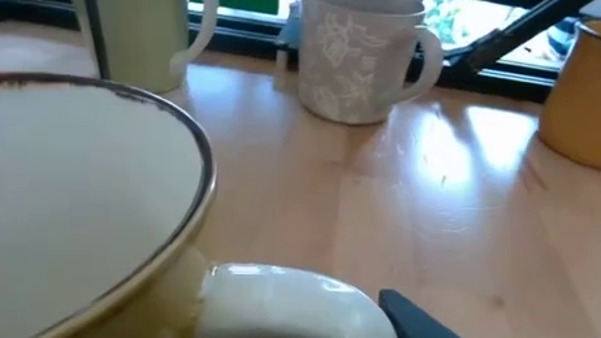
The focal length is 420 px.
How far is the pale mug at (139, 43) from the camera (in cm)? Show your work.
Actual span ≈ 9.4 cm
Edge pixels: (87, 43), (207, 43)
Apparent span = 207 - 87 = 120 px
Depth = focal length · actual span / apparent span = 420 · 9.4 / 120 = 32.9 cm
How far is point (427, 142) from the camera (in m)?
0.36
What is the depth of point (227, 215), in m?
0.25
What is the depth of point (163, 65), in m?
0.35
